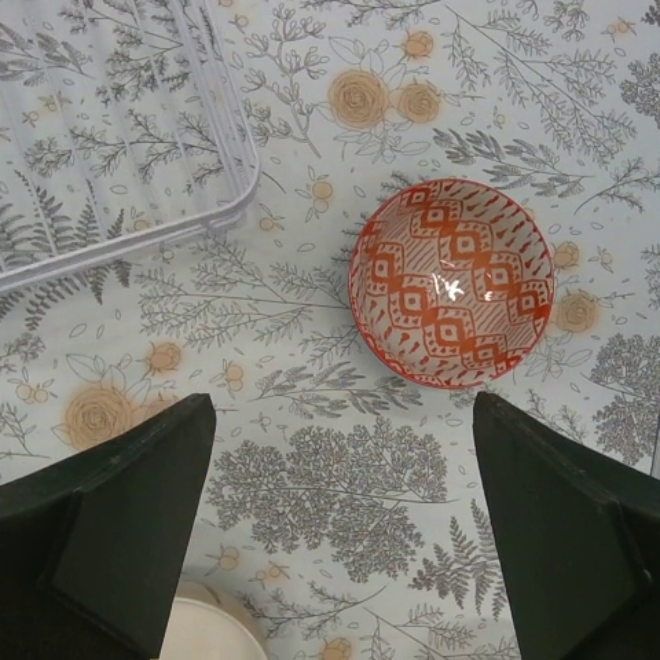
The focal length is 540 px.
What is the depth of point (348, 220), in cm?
35.3
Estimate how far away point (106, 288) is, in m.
0.337
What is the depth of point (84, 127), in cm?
33.7
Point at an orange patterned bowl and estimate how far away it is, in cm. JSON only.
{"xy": [451, 281], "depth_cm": 35.0}
